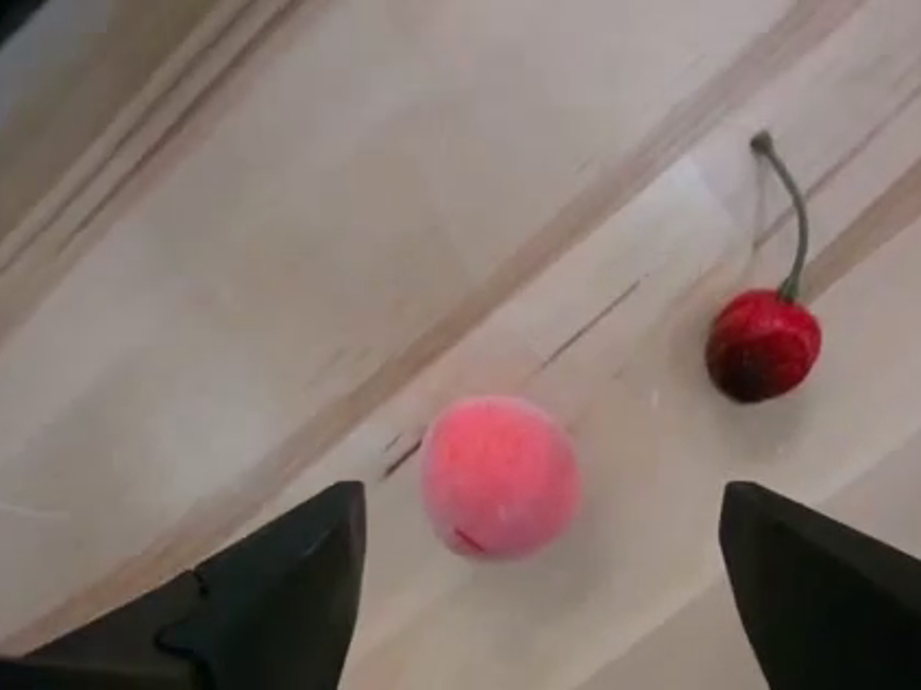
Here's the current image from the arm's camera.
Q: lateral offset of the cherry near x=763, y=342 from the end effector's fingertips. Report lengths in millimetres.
Just about 43 mm right.
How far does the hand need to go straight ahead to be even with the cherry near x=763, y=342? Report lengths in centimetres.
Roughly 3.8 cm ahead of the tips.
